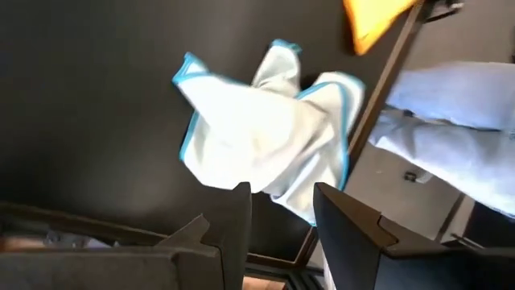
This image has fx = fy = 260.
The camera sees the pale blue towel at x=257, y=137 at a depth of 0.261 m.
Centering the tool tip on the pale blue towel at x=257, y=137 calls for a sideways translation of 0.013 m to the left.
